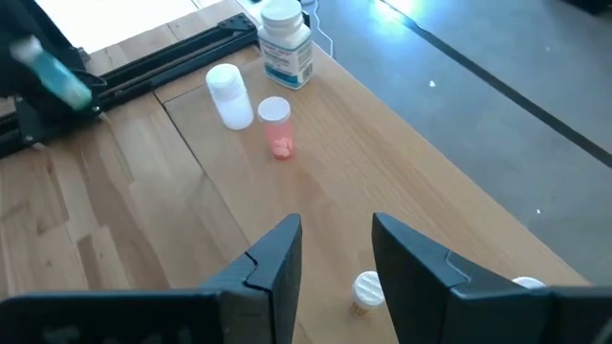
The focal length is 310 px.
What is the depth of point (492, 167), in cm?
143.2
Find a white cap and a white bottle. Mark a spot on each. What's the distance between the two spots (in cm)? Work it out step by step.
White cap: pixel (368, 296), depth ~ 16.8 cm
White bottle: pixel (285, 38), depth ~ 30.2 cm
Offset across the image ~ 20.7 cm
Depth offset = 30.2 - 16.8 = 13.4 cm
Total distance = sqrt(offset across the image**2 + depth offset**2) = sqrt(20.7**2 + 13.4**2) = 24.7 cm
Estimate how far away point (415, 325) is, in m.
0.073
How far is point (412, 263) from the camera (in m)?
0.073
